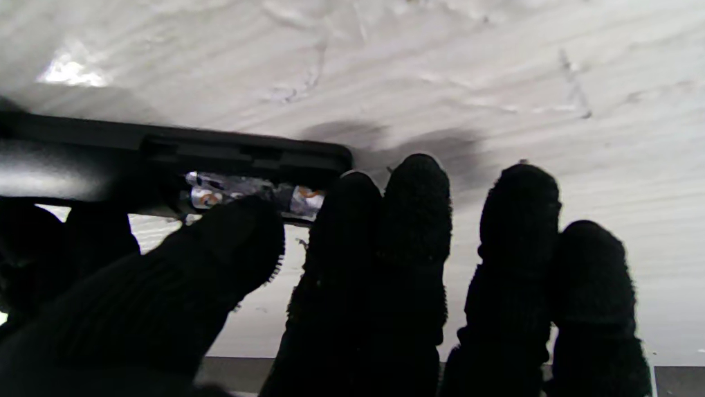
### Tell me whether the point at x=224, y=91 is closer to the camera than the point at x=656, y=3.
No

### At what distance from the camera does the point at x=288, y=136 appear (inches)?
Roughly 4.0 in

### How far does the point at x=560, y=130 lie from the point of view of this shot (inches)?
Roughly 3.6 in

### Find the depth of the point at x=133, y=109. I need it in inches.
Roughly 4.1 in

